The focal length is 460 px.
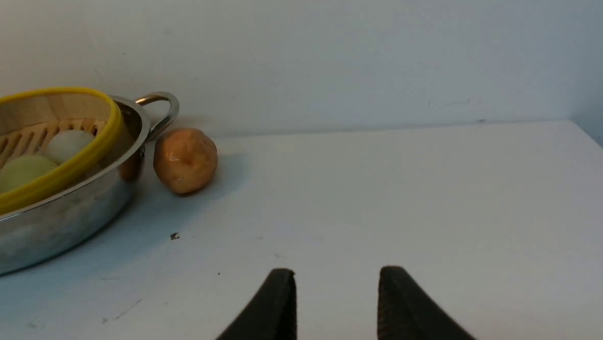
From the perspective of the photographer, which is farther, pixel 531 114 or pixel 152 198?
pixel 531 114

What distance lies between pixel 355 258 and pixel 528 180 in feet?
0.636

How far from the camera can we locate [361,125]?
56.6cm

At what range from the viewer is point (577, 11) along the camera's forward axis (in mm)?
476

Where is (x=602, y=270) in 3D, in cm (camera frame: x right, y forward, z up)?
(20.8, 31.8, -7.0)

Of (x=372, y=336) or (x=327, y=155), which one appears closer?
(x=372, y=336)

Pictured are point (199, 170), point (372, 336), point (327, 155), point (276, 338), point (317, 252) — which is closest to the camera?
point (276, 338)

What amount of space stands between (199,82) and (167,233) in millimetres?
214

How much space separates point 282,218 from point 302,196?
0.128 ft

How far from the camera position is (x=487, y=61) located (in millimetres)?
511

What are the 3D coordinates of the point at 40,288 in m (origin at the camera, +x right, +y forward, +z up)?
(-0.197, 0.355, -0.090)

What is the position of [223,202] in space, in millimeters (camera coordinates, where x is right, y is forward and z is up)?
(-74, 442, -31)

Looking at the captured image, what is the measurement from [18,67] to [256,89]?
276 mm

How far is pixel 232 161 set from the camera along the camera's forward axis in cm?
51.6

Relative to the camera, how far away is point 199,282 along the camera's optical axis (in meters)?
0.347

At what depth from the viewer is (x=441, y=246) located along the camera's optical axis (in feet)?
1.172

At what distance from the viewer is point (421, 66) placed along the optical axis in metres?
0.519

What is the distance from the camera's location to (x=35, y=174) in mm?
367

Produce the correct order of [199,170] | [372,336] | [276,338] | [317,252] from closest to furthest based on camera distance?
[276,338], [372,336], [317,252], [199,170]

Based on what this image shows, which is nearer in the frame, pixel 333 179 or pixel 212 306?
pixel 212 306

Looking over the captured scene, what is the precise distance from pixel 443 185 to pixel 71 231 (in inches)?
12.73

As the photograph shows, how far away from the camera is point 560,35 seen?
19.32 inches

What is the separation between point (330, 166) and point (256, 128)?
135 millimetres
